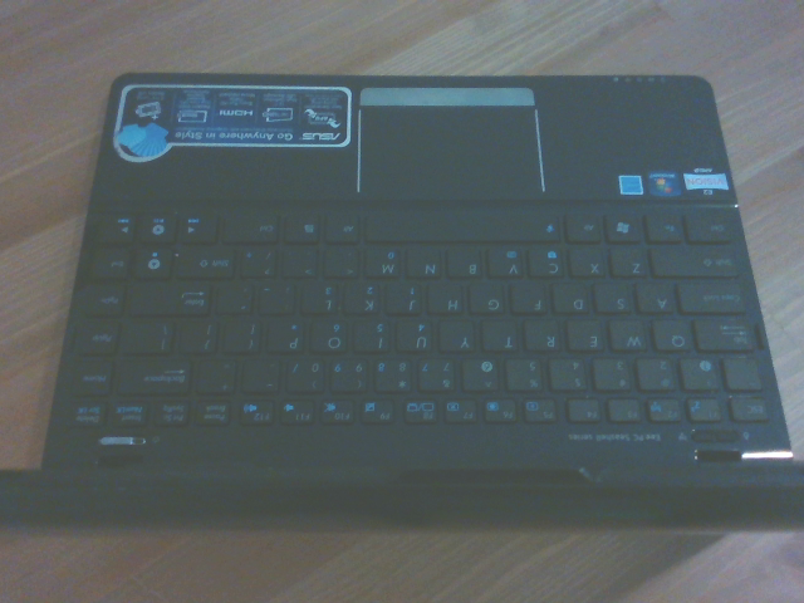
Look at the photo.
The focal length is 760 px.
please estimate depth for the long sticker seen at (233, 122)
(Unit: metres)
About 0.366 m.
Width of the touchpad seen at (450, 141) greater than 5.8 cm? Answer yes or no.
Yes.
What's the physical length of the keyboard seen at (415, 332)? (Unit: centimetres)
That's around 29.6 cm.
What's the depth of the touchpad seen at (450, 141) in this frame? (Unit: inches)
It's about 14.4 in away.
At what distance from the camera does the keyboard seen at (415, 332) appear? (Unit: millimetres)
Somewhere near 330 mm.
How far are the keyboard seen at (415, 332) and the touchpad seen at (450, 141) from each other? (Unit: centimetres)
Straight line: 10.0 cm.
